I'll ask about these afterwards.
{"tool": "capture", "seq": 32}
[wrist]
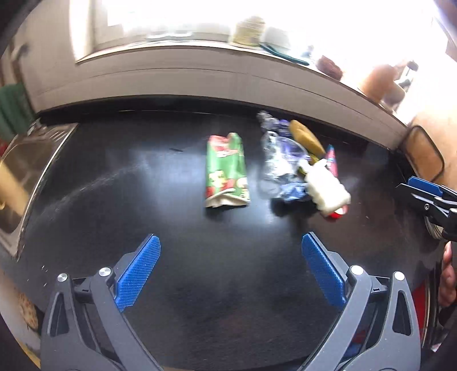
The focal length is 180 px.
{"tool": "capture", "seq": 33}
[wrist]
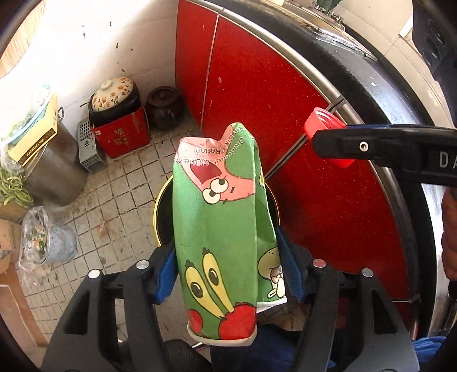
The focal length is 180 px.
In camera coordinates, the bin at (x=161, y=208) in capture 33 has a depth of 32 cm.
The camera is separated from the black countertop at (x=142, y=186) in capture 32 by 27 cm.
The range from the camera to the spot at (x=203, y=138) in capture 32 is 36 cm.
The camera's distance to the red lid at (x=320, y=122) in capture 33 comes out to 10 cm.
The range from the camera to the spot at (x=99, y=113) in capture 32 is 38 cm.
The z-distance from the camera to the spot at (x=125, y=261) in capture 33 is 66 cm.
